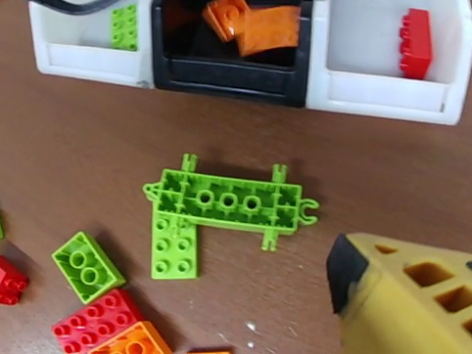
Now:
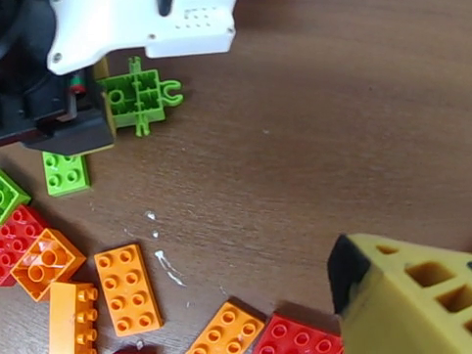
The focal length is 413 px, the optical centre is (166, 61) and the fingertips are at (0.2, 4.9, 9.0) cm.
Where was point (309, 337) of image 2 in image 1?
out of view
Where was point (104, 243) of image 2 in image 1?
[195, 343]
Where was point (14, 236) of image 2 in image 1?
[101, 318]
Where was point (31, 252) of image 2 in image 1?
[117, 339]
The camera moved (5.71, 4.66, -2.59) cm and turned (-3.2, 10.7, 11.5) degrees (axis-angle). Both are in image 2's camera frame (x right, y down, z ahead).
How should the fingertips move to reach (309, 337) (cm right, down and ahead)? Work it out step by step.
Match in image 1: out of view, so can't triangulate
Estimated depth ~ 19.3 cm
Right of the camera ~ 8.8 cm
Down from the camera ~ 16.9 cm
From the fingertips = (right, down, depth) - fingertips = (8.8, 16.9, 19.3) - (0.2, 4.9, 9.0) = (8.6, 12.0, 10.3) cm
Is that point where the fingertips would close? no
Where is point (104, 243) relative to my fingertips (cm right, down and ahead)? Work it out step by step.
Match in image 1: (195, 343)
Lens distortion: too large to triangulate
Estimated depth ~ 26.9 cm
Right of the camera ~ -4.4 cm
Down from the camera ~ 13.0 cm
From the fingertips = (right, down, depth) - fingertips = (-4.4, 13.0, 26.9) - (0.2, 4.9, 9.0) = (-4.6, 8.1, 17.9) cm
Is that point where the fingertips would close? no
